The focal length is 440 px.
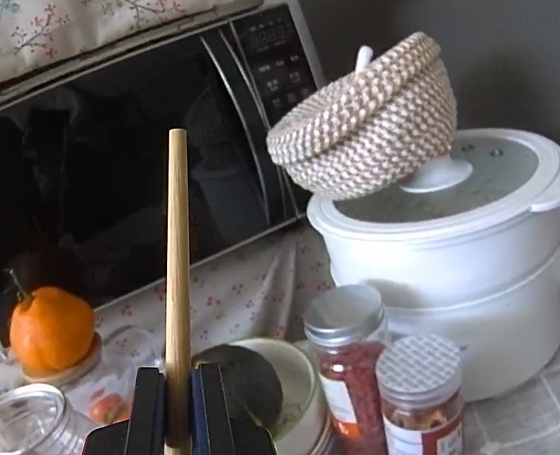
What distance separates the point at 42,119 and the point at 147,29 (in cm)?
14.6

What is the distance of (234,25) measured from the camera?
545 millimetres

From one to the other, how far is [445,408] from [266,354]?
187 millimetres

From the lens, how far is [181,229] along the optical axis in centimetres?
15.0

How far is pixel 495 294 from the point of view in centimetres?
37.2

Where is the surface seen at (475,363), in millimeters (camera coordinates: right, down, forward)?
(163, 107, 395)

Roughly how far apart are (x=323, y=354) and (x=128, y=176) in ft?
0.973

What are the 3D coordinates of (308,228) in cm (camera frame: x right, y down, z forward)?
(3.8, 0.2, 69.2)

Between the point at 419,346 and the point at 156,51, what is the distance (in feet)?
1.270

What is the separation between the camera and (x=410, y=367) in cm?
33.0

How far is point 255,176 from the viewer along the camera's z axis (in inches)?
23.66

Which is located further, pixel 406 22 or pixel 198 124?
pixel 406 22

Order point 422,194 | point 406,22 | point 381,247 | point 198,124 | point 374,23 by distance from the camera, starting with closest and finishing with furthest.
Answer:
point 381,247 < point 422,194 < point 198,124 < point 406,22 < point 374,23

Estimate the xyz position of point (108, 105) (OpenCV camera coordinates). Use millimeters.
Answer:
(-174, -128, 509)

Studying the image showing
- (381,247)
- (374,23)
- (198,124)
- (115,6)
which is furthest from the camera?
(374,23)

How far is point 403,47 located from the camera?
15.21 inches

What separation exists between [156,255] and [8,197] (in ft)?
0.576

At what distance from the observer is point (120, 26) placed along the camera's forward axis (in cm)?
48.2

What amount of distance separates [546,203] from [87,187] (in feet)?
1.426

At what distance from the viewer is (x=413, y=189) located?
0.435 metres

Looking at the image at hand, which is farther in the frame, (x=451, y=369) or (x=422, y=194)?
(x=422, y=194)

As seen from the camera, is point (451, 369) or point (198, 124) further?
point (198, 124)

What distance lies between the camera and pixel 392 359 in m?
0.340
